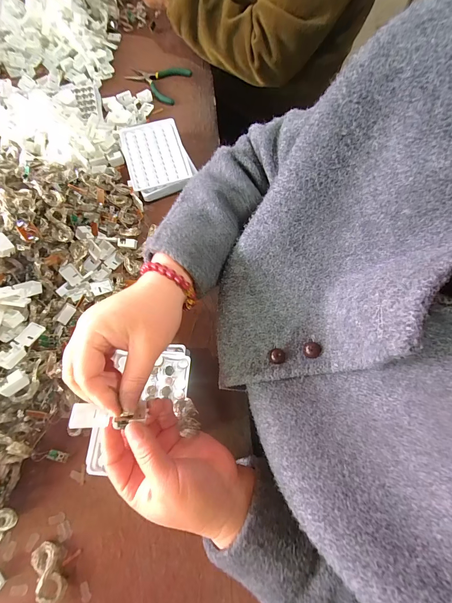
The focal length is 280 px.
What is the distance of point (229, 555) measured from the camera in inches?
8.52

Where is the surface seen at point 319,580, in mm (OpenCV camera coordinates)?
(75, 223, 223)

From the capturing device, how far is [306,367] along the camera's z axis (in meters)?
0.24

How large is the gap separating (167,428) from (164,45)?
2.522 ft

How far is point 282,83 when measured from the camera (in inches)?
23.58

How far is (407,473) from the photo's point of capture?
177mm

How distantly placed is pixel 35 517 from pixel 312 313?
39.2 centimetres

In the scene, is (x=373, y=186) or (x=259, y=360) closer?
(x=373, y=186)

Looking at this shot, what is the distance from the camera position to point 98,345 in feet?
0.68

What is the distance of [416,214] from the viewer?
180 mm

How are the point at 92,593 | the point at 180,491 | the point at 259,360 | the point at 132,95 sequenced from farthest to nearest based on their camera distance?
the point at 132,95 > the point at 92,593 > the point at 259,360 > the point at 180,491

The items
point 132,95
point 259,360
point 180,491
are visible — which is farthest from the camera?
point 132,95

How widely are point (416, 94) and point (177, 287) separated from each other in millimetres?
206

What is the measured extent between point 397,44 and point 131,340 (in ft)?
0.86

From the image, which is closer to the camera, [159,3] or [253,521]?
[253,521]

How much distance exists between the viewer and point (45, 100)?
1.620ft

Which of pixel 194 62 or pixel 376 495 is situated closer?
pixel 376 495

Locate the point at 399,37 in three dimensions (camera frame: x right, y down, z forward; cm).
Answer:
(10.5, -16.0, 17.0)

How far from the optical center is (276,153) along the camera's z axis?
283 millimetres

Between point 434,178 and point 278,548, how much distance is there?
28.5 centimetres

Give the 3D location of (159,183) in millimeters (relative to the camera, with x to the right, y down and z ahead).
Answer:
(-106, -189, 447)

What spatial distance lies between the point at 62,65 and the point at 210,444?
2.411 feet

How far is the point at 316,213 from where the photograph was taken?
222 millimetres
